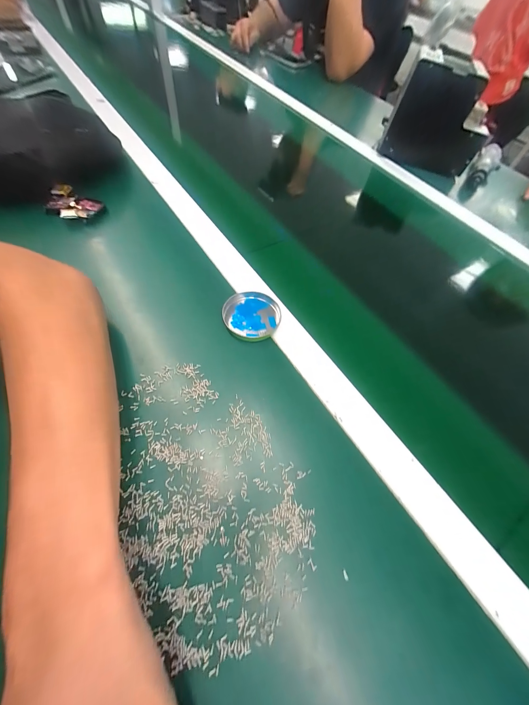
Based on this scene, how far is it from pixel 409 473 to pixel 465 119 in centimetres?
64.3

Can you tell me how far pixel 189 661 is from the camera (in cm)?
16.8

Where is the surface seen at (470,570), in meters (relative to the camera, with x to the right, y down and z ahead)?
(0.162, 0.171, 0.206)

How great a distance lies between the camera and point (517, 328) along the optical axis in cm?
91.3

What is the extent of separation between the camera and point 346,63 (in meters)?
0.782

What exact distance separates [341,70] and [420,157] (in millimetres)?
518

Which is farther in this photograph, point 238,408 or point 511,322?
point 511,322

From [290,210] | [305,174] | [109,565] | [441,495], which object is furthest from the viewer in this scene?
[290,210]

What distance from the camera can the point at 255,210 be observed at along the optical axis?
4.471 ft

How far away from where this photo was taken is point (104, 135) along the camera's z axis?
40.7 cm

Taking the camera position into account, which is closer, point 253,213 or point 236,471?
point 236,471

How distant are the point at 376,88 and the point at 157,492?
4.566 ft

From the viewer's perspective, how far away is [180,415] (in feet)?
0.804

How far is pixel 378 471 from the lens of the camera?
238 millimetres

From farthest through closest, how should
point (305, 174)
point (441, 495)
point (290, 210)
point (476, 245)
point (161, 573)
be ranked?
point (290, 210), point (305, 174), point (476, 245), point (441, 495), point (161, 573)

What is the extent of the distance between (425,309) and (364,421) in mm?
1051

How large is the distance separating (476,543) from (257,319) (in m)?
0.283

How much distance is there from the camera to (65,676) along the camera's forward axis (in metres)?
0.112

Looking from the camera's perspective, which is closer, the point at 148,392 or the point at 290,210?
the point at 148,392

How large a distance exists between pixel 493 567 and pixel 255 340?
0.918 feet

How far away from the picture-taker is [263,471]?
0.748 feet

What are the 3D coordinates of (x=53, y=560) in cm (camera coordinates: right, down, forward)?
(-10.5, 10.4, 13.1)

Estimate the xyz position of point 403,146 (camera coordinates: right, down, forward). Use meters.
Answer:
(0.290, -0.431, 0.548)
